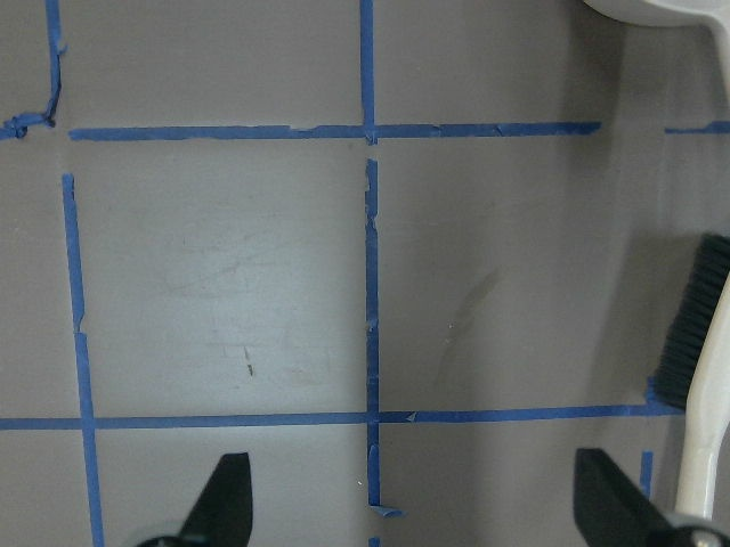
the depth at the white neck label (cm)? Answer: I'd need a view that shows the white neck label, and this one doesn't.
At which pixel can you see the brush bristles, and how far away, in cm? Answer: (690, 341), 44.8 cm
